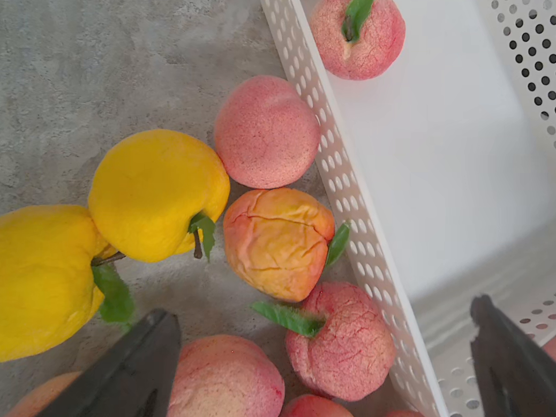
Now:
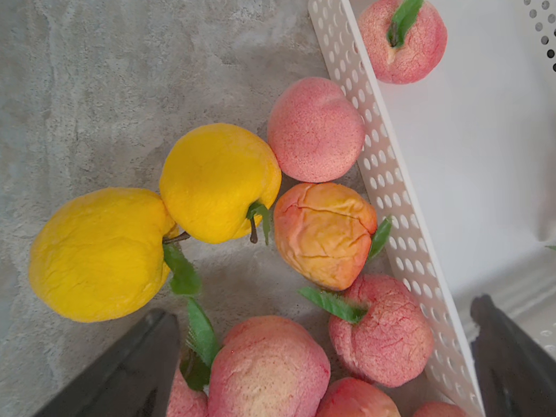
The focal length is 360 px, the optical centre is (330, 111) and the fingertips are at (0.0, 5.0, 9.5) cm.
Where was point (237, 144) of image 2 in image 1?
[174, 152]
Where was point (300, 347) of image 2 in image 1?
[249, 369]
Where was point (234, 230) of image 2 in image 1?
[175, 246]
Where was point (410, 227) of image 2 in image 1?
[368, 232]
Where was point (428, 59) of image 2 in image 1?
[385, 53]
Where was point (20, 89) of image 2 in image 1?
out of view
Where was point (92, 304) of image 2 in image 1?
[3, 341]
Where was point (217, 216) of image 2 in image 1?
[151, 234]
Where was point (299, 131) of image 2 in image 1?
[244, 135]
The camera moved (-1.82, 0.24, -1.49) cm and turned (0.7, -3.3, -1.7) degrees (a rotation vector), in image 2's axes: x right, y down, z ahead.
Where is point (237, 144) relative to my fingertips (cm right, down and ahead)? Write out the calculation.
Match in image 1: (174, 152)
Lens distortion: small
Corrected for the turn = (174, 152) rotated by (-0.7, 3.3, 1.7) degrees = (197, 151)
Disparity in x = 197 - 237 = -40 px
Pixels from centre = 197 - 330 = -133 px
Depth = (focal length * move right - pixels from centre * move ahead) / disparity = (360 * (-1.82) - (-133) * (-1.49)) / (-40) = (-655.2 - 198.17) / (-40) = -853.37 / (-40) = 21.3 cm
Right of the camera: about -5.5 cm
Down from the camera: about 1.8 cm
Offset = (right, down, depth) - fingertips = (-5.5, 1.8, 21.3) - (0.0, 5.0, 9.5) = (-5.5, -3.2, 11.8) cm
Is that point where the fingertips would close? no
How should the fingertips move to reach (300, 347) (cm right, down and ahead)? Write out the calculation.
Match in image 1: (249, 369)
Lens distortion: small
Corrected for the turn = (249, 369) rotated by (-0.7, 3.3, 1.7) degrees = (262, 370)
Disparity in x = 262 - 300 = -38 px
Pixels from centre = 262 - 330 = -68 px
Depth = (focal length * move right - pixels from centre * move ahead) / disparity = (360 * (-1.82) - (-68) * (-1.49)) / (-38) = (-655.2 - 101.32) / (-38) = -756.52 / (-38) = 19.9 cm
Right of the camera: about -1.6 cm
Down from the camera: about 12.1 cm
Offset = (right, down, depth) - fingertips = (-1.6, 12.1, 19.9) - (0.0, 5.0, 9.5) = (-1.6, 7.1, 10.4) cm
Is that point where the fingertips would close? no
